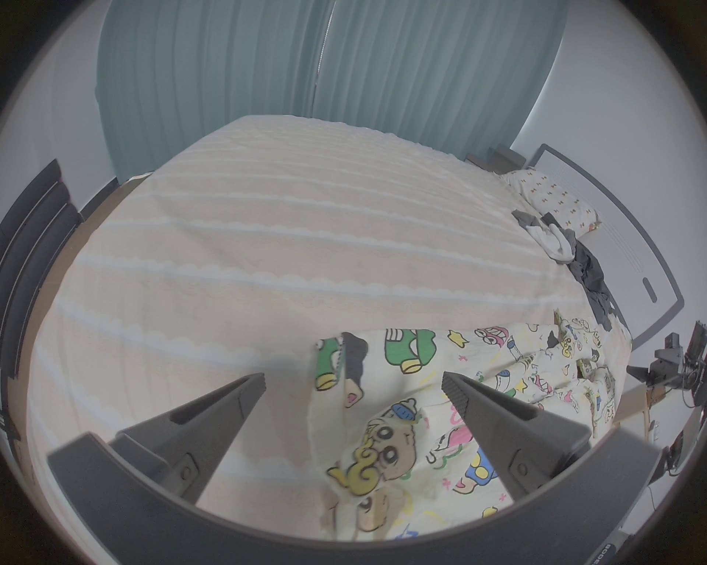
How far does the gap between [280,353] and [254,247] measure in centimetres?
12.5

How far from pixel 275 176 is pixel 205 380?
0.340 meters

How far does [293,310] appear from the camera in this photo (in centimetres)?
16.6

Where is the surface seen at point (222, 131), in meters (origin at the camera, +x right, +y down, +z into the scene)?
(-0.471, -0.549, 0.491)

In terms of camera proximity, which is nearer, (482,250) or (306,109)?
(482,250)

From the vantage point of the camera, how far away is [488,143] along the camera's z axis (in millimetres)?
1227

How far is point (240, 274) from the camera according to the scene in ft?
0.573

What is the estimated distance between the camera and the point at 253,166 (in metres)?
0.327

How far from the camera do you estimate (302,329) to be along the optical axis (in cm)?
15.7

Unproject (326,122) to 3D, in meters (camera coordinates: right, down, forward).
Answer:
(-0.129, -0.792, 0.767)

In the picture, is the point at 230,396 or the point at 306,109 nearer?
the point at 230,396

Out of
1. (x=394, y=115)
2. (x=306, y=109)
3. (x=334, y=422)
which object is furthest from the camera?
(x=394, y=115)

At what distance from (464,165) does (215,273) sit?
128.0cm

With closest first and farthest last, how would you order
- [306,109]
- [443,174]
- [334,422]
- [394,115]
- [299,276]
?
[334,422] < [299,276] < [443,174] < [306,109] < [394,115]

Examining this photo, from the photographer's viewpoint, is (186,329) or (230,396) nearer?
(230,396)

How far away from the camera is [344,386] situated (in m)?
0.116

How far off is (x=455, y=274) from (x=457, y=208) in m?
0.252

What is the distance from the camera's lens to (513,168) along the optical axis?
3.589ft

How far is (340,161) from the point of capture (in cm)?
42.1

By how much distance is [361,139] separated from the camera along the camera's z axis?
629 millimetres

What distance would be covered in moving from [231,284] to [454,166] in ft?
3.349

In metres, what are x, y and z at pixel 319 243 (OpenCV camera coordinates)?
(-0.040, -0.047, 0.225)

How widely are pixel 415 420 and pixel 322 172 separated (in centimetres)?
41.5
